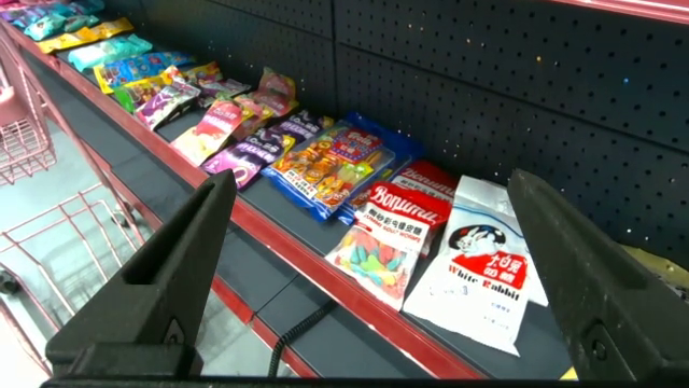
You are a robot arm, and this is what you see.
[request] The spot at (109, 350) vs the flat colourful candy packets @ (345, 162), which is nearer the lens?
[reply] the spot at (109, 350)
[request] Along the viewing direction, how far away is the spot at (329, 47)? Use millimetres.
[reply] 688 mm
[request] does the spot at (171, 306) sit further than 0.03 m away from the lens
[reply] yes
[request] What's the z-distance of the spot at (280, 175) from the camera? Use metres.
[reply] 0.609 m
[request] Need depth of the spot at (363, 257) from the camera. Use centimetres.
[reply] 50.6 cm
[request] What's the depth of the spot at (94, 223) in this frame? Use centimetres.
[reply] 121.0 cm
